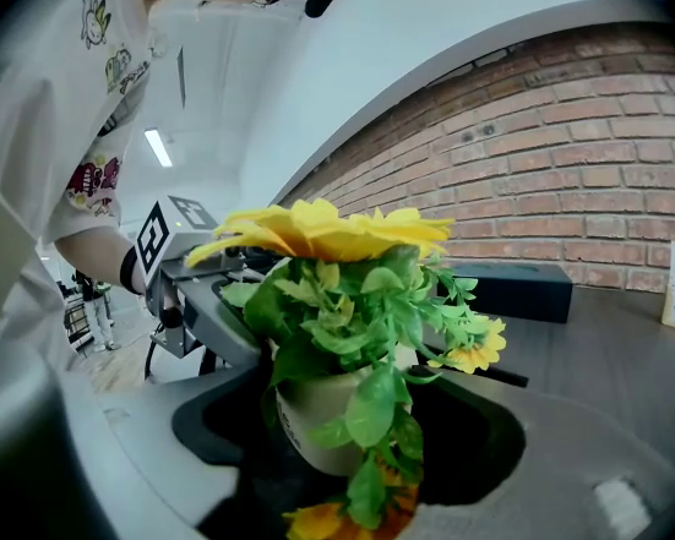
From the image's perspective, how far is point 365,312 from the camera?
2.80 inches

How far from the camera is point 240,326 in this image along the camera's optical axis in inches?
4.49

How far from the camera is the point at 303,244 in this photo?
0.227ft

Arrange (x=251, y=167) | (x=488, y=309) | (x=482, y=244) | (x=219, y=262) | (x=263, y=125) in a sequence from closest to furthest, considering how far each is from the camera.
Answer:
(x=219, y=262), (x=488, y=309), (x=482, y=244), (x=263, y=125), (x=251, y=167)

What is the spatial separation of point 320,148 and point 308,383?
105.6 centimetres

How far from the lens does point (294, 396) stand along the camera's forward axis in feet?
0.227

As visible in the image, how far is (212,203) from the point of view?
3.489 metres

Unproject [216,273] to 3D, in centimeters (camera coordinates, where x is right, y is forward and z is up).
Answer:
(-12.2, 16.8, -0.3)

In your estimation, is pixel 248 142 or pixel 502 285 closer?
pixel 502 285

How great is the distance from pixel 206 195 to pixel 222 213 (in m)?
0.532

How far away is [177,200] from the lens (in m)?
0.153

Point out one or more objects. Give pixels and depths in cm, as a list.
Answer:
- pot (315, 423): 6.4 cm

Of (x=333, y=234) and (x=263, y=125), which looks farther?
(x=263, y=125)

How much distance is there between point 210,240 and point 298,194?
4.774 feet

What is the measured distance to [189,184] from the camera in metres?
3.043

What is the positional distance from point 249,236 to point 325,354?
0.179 feet

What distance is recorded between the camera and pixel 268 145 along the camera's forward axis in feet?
5.104

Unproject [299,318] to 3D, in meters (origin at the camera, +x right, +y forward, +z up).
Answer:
(-0.017, 0.080, -0.022)
